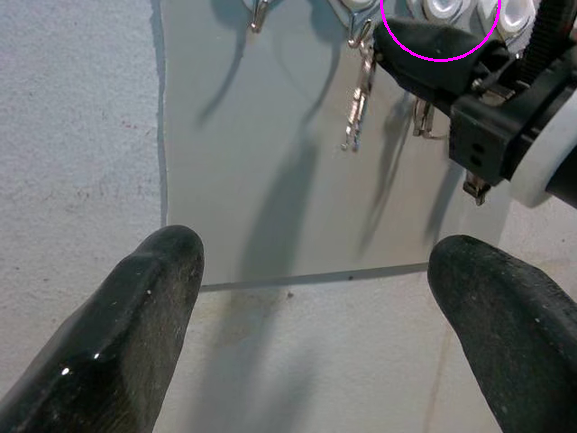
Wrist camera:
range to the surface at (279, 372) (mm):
308
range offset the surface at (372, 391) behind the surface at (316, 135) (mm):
108
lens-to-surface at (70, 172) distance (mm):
207
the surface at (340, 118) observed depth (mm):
250
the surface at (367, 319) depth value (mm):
322
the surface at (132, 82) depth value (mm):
202
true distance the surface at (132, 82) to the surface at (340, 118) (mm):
130
